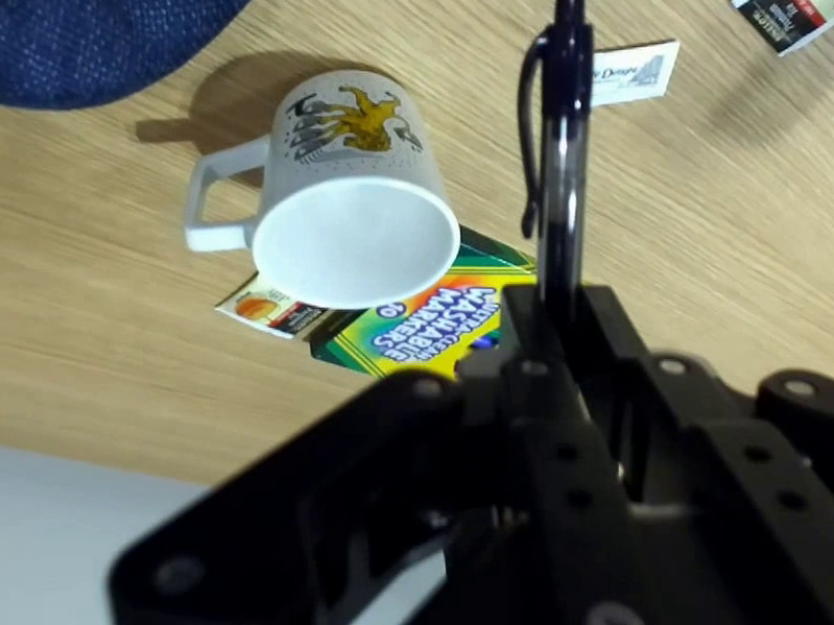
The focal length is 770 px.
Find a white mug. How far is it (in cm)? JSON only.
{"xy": [352, 233], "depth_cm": 36.7}
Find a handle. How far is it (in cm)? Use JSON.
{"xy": [213, 236], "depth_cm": 37.5}
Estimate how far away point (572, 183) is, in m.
0.151
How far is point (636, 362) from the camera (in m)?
0.132
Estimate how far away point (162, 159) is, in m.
0.414
